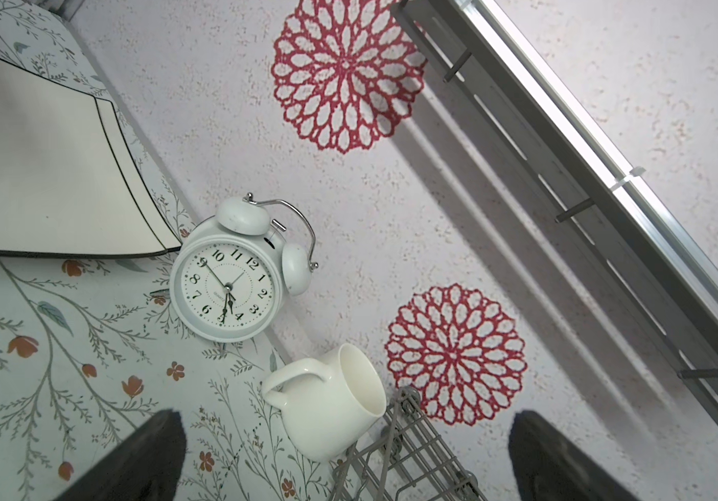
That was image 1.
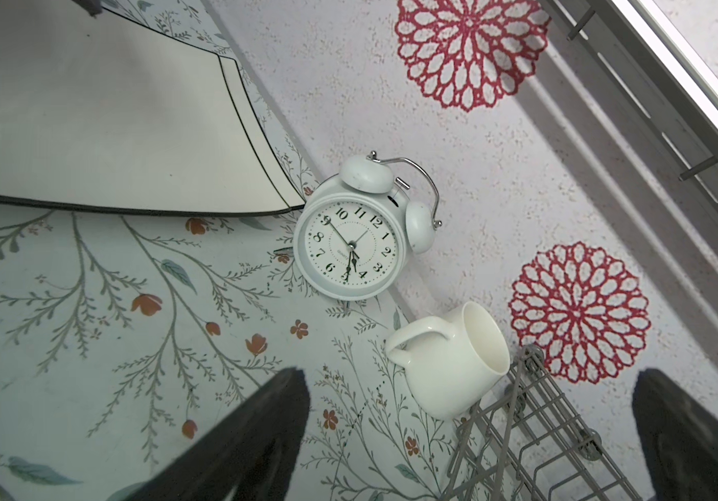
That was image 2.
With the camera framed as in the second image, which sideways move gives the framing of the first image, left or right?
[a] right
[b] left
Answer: a
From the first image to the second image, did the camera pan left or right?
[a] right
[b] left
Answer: b
